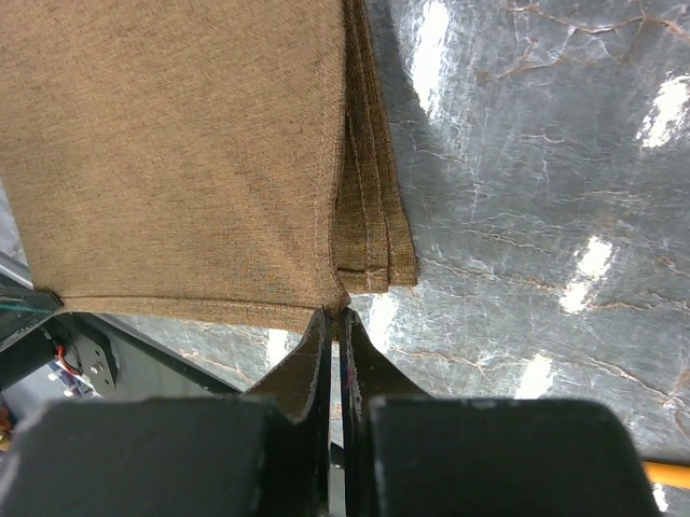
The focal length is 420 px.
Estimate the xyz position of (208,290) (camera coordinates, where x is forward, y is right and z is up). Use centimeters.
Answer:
(22.4, -7.1, -1.6)

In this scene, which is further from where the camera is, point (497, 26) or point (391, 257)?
point (391, 257)

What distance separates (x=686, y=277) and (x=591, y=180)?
0.143 feet

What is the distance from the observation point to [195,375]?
13.01 inches

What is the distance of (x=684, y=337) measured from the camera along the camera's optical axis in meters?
0.14

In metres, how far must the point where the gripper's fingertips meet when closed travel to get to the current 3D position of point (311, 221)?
0.05

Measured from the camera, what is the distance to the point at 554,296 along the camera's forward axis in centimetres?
15.8

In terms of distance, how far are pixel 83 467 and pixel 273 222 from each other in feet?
0.54

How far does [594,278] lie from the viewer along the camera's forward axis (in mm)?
148

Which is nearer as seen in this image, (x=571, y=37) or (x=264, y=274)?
(x=571, y=37)

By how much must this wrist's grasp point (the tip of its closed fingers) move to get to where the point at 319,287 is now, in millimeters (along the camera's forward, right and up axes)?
(30, -8, 9)

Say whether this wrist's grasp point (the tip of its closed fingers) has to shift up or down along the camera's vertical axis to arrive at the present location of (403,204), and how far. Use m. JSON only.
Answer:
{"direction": "up", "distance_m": 0.043}

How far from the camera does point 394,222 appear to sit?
0.571ft

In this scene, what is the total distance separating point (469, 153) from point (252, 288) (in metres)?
0.12

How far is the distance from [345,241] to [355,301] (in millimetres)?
41

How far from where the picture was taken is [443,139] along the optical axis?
0.495ft

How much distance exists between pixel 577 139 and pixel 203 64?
0.15m

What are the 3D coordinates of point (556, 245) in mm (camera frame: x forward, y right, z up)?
(149, 76, 5)

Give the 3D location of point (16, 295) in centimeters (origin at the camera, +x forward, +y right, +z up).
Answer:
(25.1, -19.6, -2.2)

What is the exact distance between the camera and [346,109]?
15.7 cm

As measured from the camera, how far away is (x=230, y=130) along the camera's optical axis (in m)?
0.18

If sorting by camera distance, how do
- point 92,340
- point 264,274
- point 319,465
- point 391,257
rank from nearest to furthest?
point 319,465
point 391,257
point 264,274
point 92,340

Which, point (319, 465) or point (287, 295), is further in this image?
point (287, 295)

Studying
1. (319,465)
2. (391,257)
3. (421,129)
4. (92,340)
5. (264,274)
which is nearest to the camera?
(319,465)

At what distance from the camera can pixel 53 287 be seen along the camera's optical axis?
27.0cm

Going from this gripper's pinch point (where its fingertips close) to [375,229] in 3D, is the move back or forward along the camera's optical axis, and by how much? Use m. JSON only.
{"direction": "forward", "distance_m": 0.027}

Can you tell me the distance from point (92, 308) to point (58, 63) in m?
0.14
